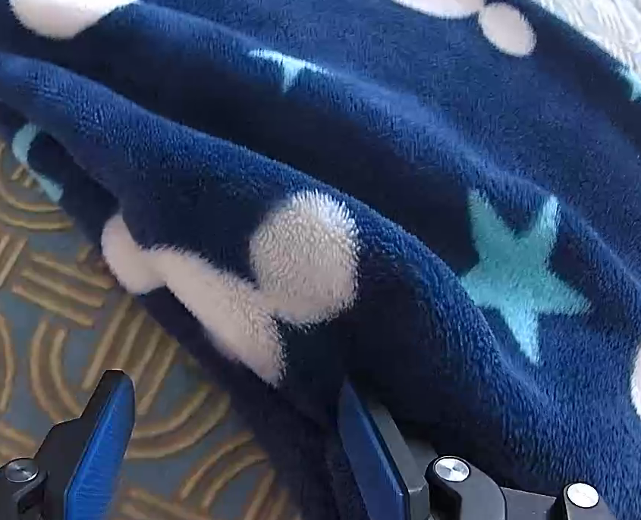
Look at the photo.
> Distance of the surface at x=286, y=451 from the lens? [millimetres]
About 128 mm.
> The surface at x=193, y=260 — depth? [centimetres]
About 11.8 cm.
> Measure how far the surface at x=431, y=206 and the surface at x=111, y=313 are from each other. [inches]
About 4.3 in.
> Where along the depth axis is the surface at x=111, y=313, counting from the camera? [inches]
About 5.6 in.
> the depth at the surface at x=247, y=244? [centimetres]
About 11.3 cm.
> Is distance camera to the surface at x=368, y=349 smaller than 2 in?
Nope.
